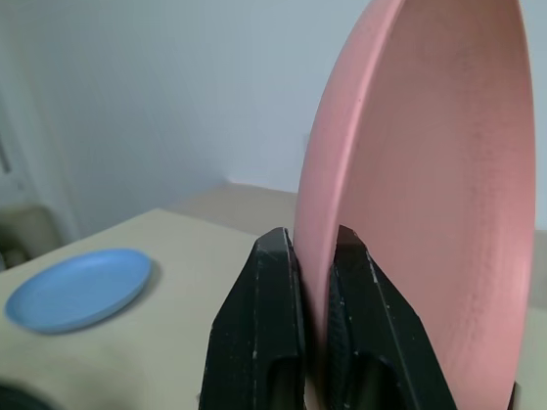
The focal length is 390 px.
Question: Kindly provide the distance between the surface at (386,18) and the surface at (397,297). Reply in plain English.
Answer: Straight line: 0.05 m.

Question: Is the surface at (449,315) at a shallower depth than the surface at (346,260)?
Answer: No.

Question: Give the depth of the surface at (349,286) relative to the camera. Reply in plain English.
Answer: 0.07 m.

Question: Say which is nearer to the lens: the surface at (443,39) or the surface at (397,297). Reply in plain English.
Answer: The surface at (397,297) is the nearer one.

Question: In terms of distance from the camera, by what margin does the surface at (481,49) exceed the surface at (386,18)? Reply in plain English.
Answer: Estimated 0.09 m.

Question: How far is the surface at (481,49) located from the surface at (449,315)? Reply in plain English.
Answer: About 0.12 m.

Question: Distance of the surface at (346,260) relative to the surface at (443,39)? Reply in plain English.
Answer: About 0.11 m.

